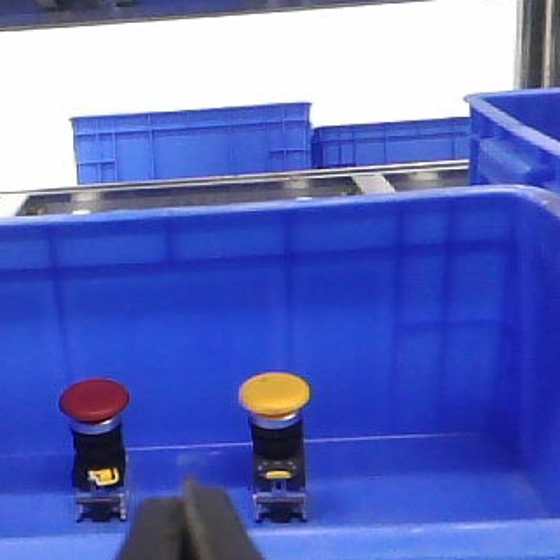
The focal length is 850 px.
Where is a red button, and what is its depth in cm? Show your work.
Location: (89, 402)
Opposite edges: (60, 401), (128, 401)
Apparent size = 128 - 60 = 68 px
True size ≈ 3.7 cm
Distance = focal length · true size / apparent size = 850 · 3.7 / 68 = 46.2 cm
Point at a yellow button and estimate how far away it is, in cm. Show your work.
Location: (274, 393)
Opposite edges: (239, 394), (309, 394)
Apparent size = 309 - 239 = 70 px
True size ≈ 3.7 cm
Distance = focal length · true size / apparent size = 850 · 3.7 / 70 = 44.9 cm
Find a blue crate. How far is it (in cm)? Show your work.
Location: (239, 140)
Opposite edges: (76, 151), (311, 135)
Apparent size = √((311 - 76)² + (151 - 135)²) = 236 px
True size ≈ 40.0 cm
Distance = focal length · true size / apparent size = 850 · 40.0 / 236 = 144.1 cm
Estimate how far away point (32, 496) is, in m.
0.509
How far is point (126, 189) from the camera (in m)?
1.135
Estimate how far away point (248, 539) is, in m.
0.099
